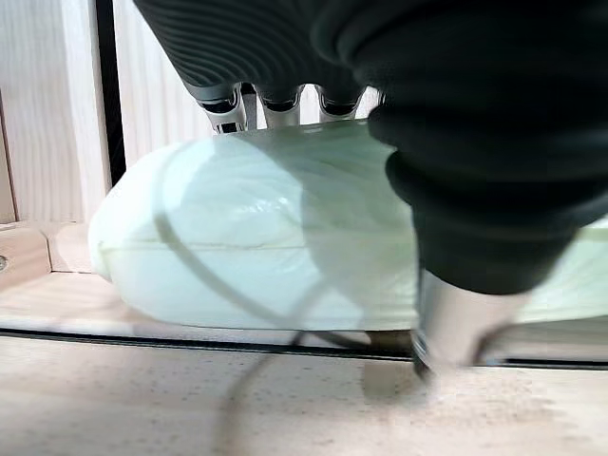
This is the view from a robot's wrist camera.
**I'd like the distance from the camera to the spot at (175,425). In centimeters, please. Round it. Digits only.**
8

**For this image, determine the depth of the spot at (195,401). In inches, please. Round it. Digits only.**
4

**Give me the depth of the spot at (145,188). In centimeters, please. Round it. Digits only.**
10

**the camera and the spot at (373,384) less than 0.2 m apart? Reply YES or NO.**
YES

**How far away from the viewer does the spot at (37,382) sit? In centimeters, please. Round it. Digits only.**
9

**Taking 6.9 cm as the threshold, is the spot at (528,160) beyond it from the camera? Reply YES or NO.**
NO

